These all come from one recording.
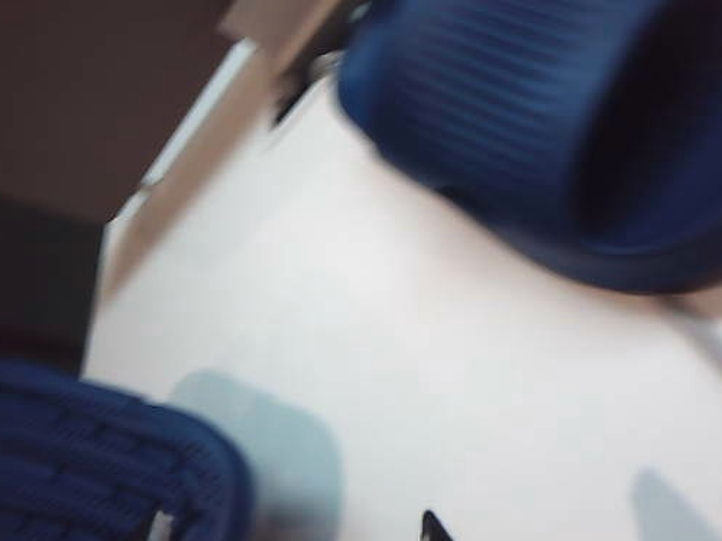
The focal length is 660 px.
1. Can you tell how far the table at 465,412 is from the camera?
11.5 inches.
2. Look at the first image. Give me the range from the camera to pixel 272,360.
17.9 inches.
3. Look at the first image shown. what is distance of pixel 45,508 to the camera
12.9 inches.
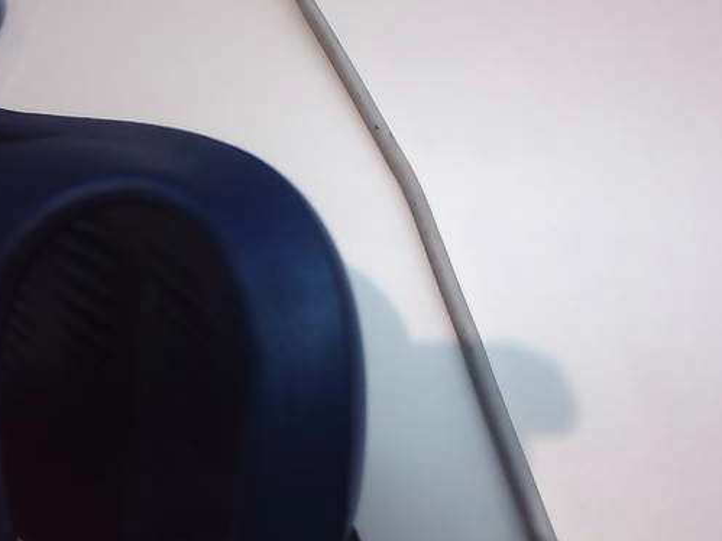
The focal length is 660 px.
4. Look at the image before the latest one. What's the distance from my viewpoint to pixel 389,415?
13.1 inches.
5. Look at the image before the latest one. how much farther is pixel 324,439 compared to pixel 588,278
5.6 inches.
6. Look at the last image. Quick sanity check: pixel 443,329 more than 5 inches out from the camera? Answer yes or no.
Yes.
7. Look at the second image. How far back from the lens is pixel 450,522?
8.1 inches.
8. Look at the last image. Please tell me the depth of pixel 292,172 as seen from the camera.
10.5 inches.
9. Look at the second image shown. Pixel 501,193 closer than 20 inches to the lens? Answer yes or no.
Yes.
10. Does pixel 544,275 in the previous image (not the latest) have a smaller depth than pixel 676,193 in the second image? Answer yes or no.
No.
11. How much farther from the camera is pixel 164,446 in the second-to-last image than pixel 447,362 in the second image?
3.1 inches.
